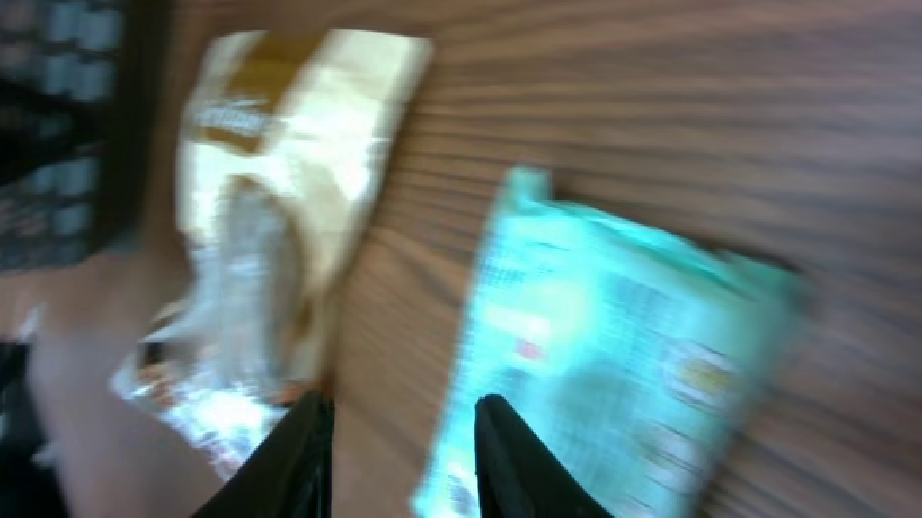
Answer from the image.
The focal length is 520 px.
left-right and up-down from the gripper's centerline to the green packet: Right: 4.7 cm, up: 0.3 cm.
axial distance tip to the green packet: 2.4 cm.
